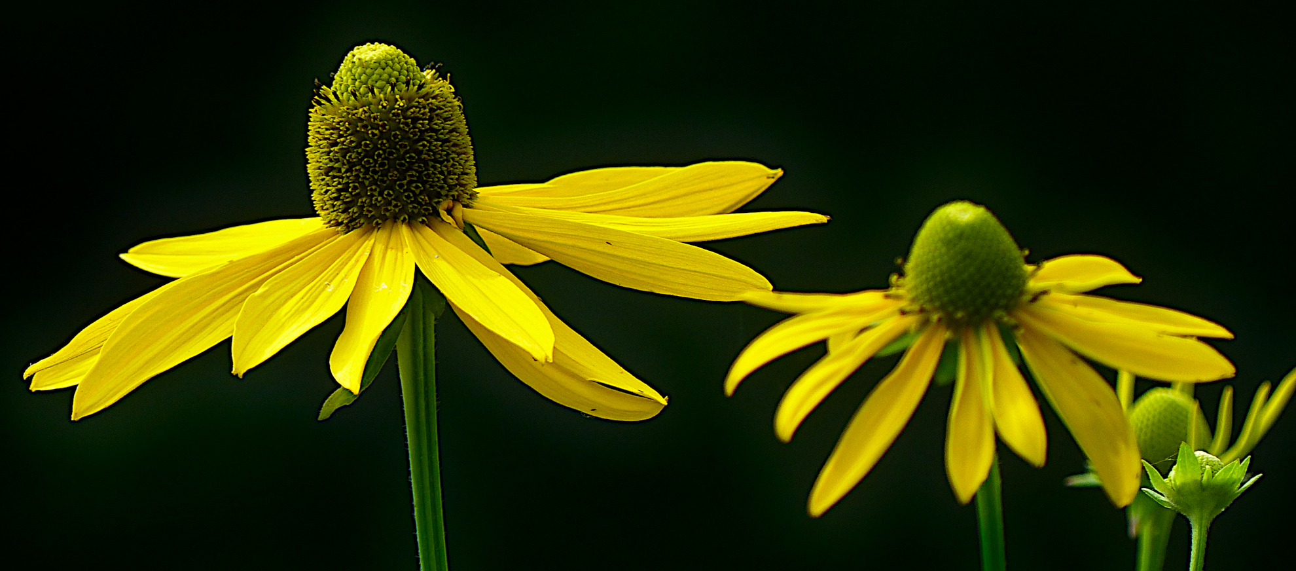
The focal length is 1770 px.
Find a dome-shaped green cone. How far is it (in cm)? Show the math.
Pixel: (387, 142)
Edges: (387, 46), (388, 219)
Apparent span = sqrt((388 - 387)**2 + (219 - 46)**2) = 173 px
Physical span ~ 2.0 cm
Depth = focal length * physical span / apparent span = 1770 * 2.0 / 173 = 20.5 cm
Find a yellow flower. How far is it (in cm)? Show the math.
Pixel: (419, 226)
Edges: (23, 375), (821, 219)
Apparent span = sqrt((821 - 23)**2 + (375 - 219)**2) = 813 px
Physical span ~ 8.7 cm
Depth = focal length * physical span / apparent span = 1770 * 8.7 / 813 = 18.9 cm
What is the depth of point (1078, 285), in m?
0.165
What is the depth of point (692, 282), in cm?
18.3
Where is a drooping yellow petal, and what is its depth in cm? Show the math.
Pixel: (679, 222)
Edges: (477, 207), (827, 219)
Apparent span = sqrt((827 - 477)**2 + (219 - 207)**2) = 350 px
Physical span ~ 3.7 cm
Depth = focal length * physical span / apparent span = 1770 * 3.7 / 350 = 18.7 cm
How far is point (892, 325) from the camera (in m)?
0.161
